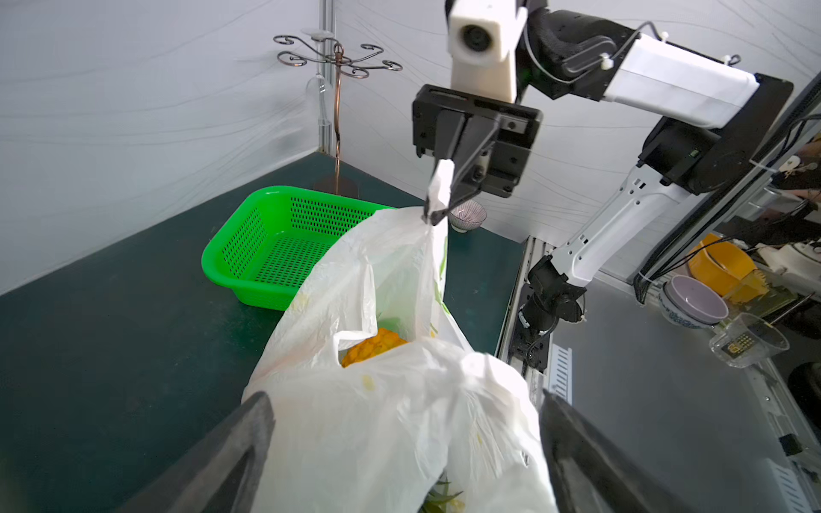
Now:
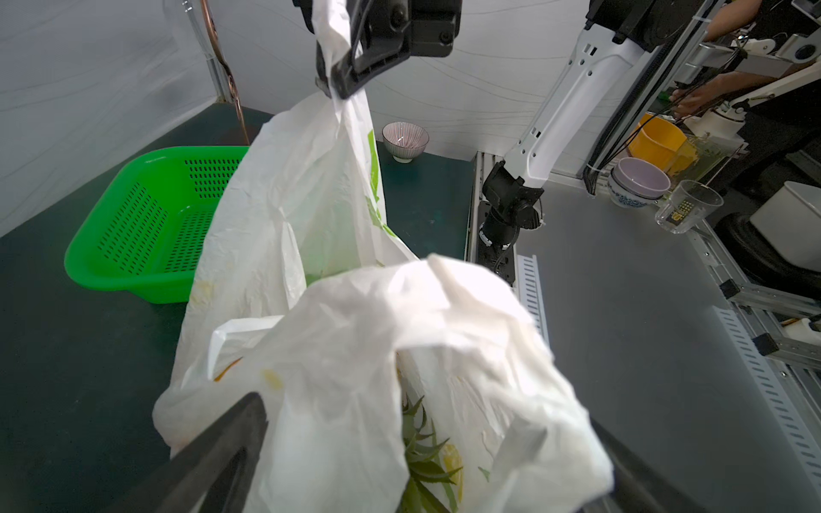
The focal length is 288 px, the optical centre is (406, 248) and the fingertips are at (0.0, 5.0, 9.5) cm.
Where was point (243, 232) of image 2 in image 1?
[339, 265]
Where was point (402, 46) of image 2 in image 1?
[477, 189]
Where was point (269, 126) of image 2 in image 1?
[379, 215]
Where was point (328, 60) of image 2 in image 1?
[431, 207]
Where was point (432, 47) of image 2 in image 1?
[497, 190]
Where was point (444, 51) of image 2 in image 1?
[506, 194]
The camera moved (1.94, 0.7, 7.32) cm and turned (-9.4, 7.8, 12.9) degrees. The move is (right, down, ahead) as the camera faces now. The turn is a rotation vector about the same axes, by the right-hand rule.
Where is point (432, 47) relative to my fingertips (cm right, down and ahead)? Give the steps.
Same point in image 1: (497, 190)
Lens distortion: small, but non-square pixels can throw off triangulation
Estimated depth ≈ 17.2 cm
Right of the camera ≈ 1.6 cm
Down from the camera ≈ -11.3 cm
From the fingertips = (right, down, depth) - fingertips = (1.6, -11.3, 17.2) - (0.0, 5.0, 9.5) = (1.6, -16.3, 7.7) cm
Would closing now pinch that exact spot? no
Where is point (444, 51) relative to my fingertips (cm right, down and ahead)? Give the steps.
Same point in image 1: (506, 194)
Lens distortion: small, but non-square pixels can throw off triangulation
Estimated depth ≈ 17.4 cm
Right of the camera ≈ 2.3 cm
Down from the camera ≈ -11.2 cm
From the fingertips = (right, down, depth) - fingertips = (2.3, -11.2, 17.4) - (0.0, 5.0, 9.5) = (2.3, -16.2, 7.9) cm
Would closing now pinch that exact spot? no
